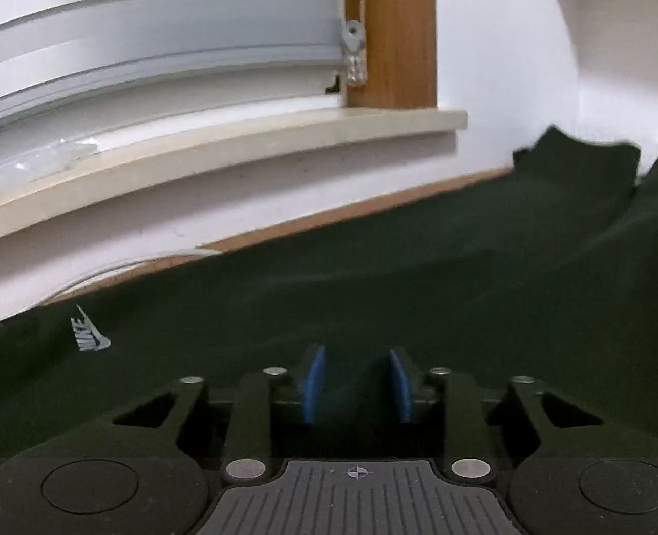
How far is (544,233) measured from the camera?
0.358 metres

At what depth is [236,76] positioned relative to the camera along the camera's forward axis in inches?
16.32

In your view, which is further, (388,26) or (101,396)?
(388,26)

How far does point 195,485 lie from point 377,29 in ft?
1.656

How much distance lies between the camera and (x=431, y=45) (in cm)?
43.5

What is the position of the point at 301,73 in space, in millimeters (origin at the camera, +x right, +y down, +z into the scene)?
(-39, -255, 464)

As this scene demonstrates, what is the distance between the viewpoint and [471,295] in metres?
0.267

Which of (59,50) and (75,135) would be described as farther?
(75,135)

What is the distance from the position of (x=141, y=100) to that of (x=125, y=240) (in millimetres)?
158

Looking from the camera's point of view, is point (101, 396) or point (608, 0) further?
point (608, 0)

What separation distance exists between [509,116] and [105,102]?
0.639 meters

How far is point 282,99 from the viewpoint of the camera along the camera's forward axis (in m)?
0.471

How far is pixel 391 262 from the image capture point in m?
0.319

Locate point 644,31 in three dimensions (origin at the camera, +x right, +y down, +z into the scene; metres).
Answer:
(0.738, -0.564, 0.543)

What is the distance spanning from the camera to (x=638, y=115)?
2.162 feet

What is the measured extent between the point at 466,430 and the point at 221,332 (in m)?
0.204

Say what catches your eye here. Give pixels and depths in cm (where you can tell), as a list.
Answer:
- wooden table [373, 204]
- white logo [91, 335]: 24.3 cm
- white cable [136, 261]
- window sill [247, 143]

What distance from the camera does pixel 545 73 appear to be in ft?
2.077
